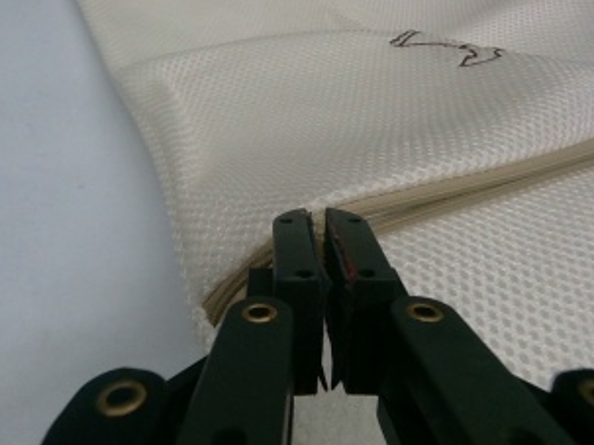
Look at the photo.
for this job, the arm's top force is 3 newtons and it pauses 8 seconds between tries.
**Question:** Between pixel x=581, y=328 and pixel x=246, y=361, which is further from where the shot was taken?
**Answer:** Pixel x=581, y=328.

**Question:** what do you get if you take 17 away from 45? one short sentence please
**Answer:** 45 minus 17 is 28.

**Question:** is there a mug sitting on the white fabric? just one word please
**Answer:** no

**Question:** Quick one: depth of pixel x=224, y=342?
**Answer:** 6.4 centimetres.

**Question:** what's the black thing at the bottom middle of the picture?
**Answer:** a gripper with two jaws

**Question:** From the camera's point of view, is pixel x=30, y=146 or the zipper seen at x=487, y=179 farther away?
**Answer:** Pixel x=30, y=146.

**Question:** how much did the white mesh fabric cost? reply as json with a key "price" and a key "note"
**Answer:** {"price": null, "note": "can't tell the price from a photo"}

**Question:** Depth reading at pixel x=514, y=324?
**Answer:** 14.0 centimetres.

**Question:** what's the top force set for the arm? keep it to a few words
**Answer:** 3 newtons

